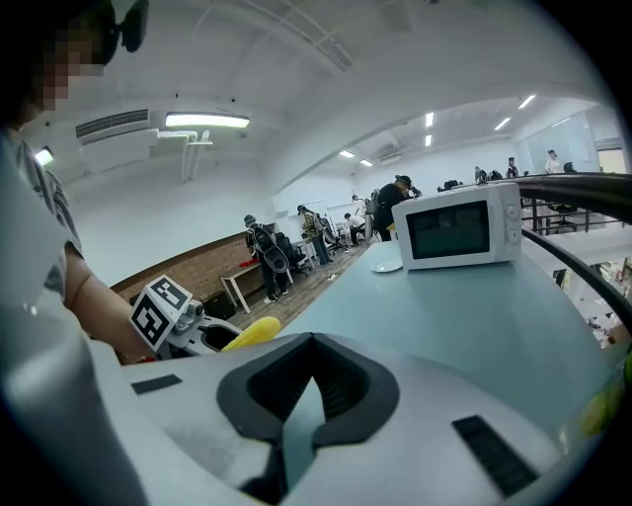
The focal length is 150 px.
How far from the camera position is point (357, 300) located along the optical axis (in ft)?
1.550

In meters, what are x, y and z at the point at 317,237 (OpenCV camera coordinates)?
(0.049, -0.512, 3.507)

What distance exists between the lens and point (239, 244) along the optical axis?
3.052m

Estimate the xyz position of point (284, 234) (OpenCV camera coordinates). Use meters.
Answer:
(-0.801, -0.642, 3.819)

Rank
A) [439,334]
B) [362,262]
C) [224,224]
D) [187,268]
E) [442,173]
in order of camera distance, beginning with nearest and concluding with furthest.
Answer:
[439,334], [362,262], [187,268], [224,224], [442,173]

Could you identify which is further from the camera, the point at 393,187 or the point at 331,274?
the point at 331,274

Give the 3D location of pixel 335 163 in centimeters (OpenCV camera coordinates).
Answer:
(79.0, -381.2, 529.5)

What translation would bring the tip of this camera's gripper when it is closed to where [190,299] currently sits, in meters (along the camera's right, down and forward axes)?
(-0.204, 0.015, 0.095)

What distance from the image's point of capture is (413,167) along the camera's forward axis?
4.766m

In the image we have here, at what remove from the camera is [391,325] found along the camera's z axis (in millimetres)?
317

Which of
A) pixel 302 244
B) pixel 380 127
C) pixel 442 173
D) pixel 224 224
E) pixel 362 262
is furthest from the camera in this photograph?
pixel 442 173

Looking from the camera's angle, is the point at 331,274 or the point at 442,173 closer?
the point at 331,274

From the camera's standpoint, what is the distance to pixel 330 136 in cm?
212.1

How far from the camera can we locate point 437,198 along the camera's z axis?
1.161ft

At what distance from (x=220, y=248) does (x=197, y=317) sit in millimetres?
3109

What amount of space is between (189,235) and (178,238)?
20.8 centimetres

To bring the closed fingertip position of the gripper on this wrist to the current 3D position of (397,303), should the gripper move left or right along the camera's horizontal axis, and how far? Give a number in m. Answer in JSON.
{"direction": "right", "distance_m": 0.238}

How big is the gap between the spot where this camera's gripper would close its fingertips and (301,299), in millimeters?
2308

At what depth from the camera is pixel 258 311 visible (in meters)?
2.332

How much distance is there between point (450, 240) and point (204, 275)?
336.1 centimetres

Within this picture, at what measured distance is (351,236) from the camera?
4.524 meters

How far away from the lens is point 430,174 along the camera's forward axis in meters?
4.528

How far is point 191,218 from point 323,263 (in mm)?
3048

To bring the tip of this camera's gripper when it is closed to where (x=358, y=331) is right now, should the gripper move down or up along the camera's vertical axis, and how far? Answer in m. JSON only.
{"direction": "down", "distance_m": 0.128}

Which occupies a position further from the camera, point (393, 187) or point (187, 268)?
point (187, 268)

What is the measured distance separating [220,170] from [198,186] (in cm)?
62.2

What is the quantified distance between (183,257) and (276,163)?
278.4 cm
